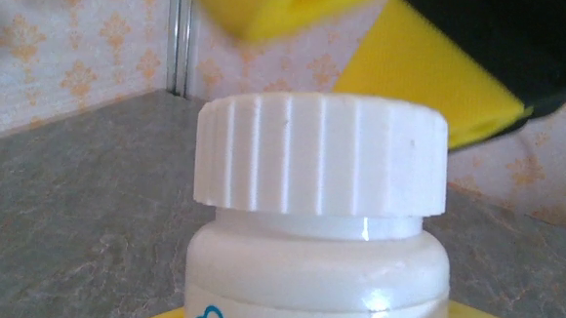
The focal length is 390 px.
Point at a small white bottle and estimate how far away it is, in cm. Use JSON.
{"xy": [317, 295], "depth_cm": 5.0}
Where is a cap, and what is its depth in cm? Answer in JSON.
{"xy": [294, 153], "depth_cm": 4.8}
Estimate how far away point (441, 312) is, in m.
0.06
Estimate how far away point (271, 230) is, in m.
0.05
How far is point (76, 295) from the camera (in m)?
0.28
